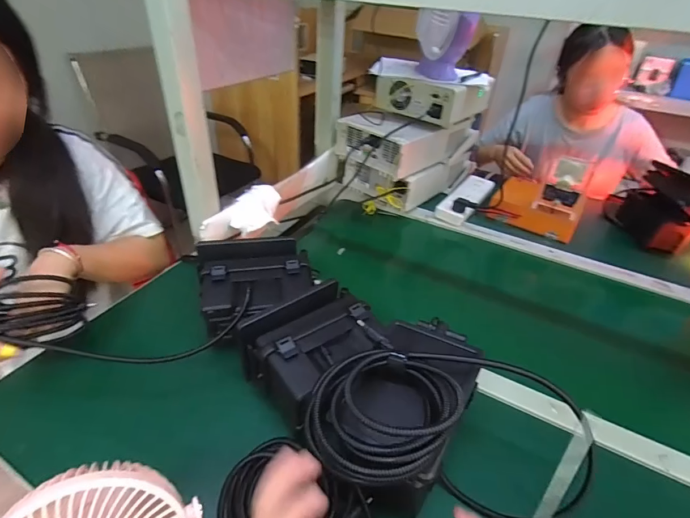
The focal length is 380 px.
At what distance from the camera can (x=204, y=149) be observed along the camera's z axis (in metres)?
0.644

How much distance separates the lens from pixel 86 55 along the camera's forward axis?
4.745 ft

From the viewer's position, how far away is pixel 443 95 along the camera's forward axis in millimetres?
880

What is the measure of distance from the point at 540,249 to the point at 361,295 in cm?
47.6

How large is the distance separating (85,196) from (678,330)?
4.586 ft

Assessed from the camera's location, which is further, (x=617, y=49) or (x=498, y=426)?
(x=617, y=49)

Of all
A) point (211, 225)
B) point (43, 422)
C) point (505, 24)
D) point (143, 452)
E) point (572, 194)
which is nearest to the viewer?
point (43, 422)

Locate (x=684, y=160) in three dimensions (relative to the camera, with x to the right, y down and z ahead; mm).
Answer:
(1699, -492, 1908)

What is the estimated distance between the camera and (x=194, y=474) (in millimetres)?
620

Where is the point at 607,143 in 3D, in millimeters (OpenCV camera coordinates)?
(762, -336, 1107)

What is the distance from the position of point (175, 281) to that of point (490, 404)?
24.32 inches

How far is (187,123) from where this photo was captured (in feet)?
1.988

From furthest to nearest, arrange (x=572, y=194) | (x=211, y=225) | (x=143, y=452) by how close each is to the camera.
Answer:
(x=572, y=194)
(x=211, y=225)
(x=143, y=452)

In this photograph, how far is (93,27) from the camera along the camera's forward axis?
1.576 meters

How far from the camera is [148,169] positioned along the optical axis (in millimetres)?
1582

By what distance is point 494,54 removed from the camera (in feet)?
6.578

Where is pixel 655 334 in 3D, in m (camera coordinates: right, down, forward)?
(0.869, 0.212, 1.068)

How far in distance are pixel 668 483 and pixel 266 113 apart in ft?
6.556

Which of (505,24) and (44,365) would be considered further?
(505,24)

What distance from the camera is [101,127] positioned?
1.562m

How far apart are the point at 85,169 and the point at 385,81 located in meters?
0.687

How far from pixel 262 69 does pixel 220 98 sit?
4.558 feet

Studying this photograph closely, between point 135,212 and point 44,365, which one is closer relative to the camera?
point 44,365
